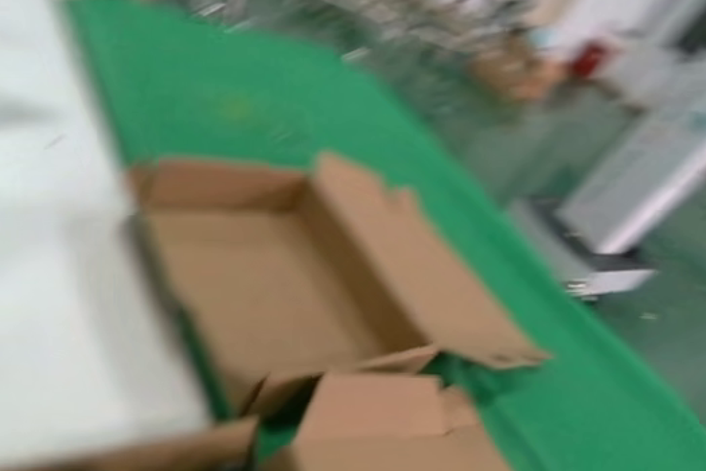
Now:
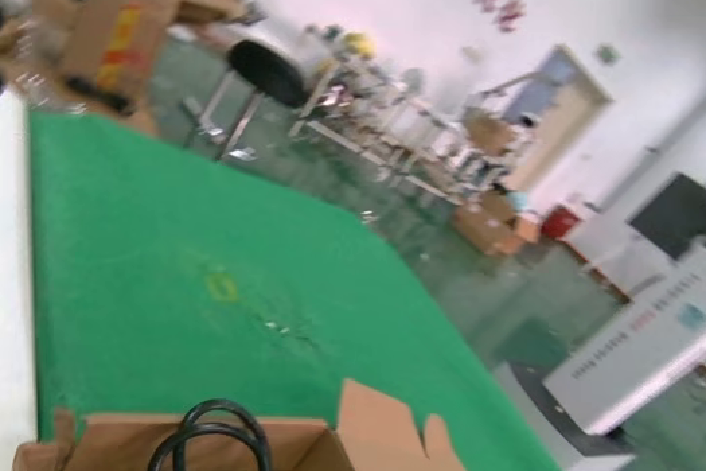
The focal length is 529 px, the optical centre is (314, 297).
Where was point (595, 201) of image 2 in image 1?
[634, 26]
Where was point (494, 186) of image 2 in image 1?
[512, 26]
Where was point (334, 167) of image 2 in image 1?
[337, 31]
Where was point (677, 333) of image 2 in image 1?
[688, 142]
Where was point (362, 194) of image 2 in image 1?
[368, 56]
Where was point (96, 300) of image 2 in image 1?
[149, 118]
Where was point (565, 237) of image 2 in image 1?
[598, 73]
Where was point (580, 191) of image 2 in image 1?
[612, 18]
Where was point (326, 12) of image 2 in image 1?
out of view
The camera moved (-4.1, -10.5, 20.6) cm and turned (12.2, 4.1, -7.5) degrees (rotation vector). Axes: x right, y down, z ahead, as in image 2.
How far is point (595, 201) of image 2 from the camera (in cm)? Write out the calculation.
In image 1: (634, 26)
Lens distortion: small
Corrected for the turn = (634, 26) rotated by (-12.2, -4.1, 7.5) degrees = (586, 199)
Parallax in x = 586 − 595 = -9 px, too small to triangulate
Depth ≈ 683.8 cm
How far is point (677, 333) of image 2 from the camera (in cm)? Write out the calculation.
In image 1: (688, 142)
Lens distortion: small
Corrected for the turn = (688, 142) rotated by (-12.2, -4.1, 7.5) degrees = (633, 306)
Parallax in x = 633 − 677 = -44 px
Pixels from centre = 633 − 314 = 319 px
Depth = (focal length × move right − pixels from centre × move ahead) / parallax = (529 × (-4.1) − 319 × 20.6) / (-44) = (-2168.9 − 6571.4) / (-44) = -8740.3 / (-44) = 198.6 cm
